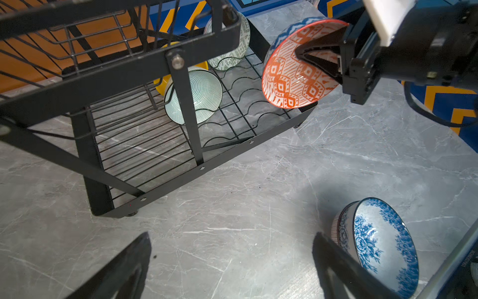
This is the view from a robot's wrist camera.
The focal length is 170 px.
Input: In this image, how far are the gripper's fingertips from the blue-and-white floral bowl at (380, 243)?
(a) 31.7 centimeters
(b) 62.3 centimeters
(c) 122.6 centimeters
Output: (a)
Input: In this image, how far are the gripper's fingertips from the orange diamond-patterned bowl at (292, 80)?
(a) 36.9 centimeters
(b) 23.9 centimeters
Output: (b)
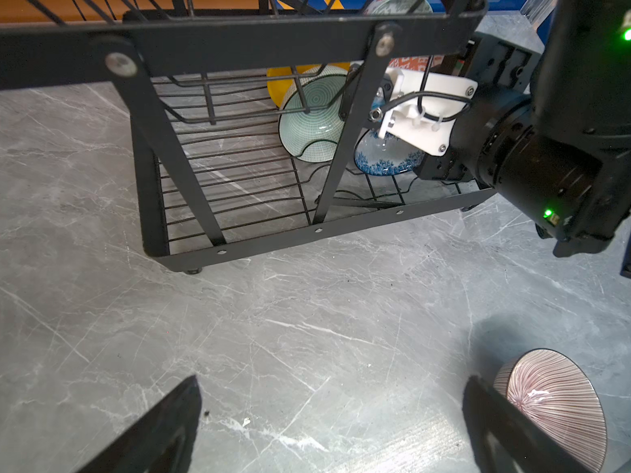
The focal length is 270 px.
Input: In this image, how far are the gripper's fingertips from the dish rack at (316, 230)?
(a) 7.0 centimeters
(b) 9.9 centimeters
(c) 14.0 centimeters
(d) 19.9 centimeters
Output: (d)
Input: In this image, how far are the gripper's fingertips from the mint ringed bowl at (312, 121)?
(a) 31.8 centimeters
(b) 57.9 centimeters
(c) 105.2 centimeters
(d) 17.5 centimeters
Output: (a)
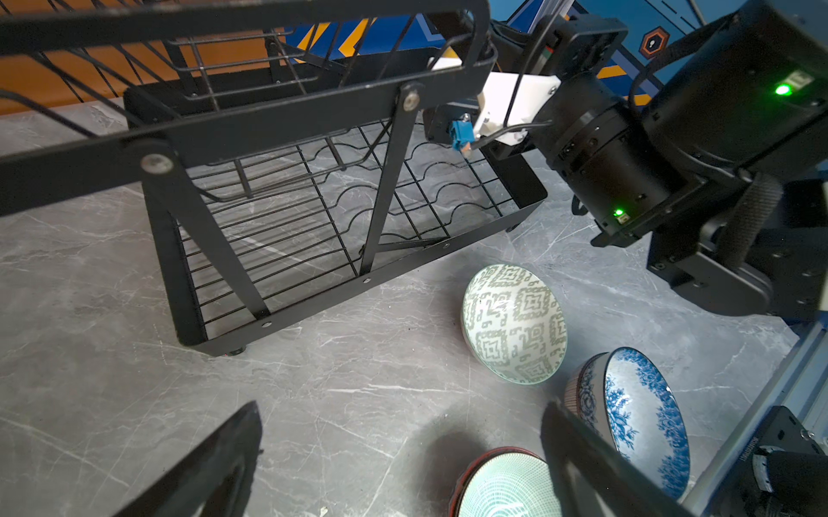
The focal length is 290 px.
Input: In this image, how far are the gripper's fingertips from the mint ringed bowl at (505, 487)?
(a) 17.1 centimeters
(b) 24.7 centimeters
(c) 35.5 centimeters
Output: (b)
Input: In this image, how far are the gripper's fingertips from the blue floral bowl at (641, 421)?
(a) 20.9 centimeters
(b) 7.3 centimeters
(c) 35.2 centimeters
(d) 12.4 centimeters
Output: (c)
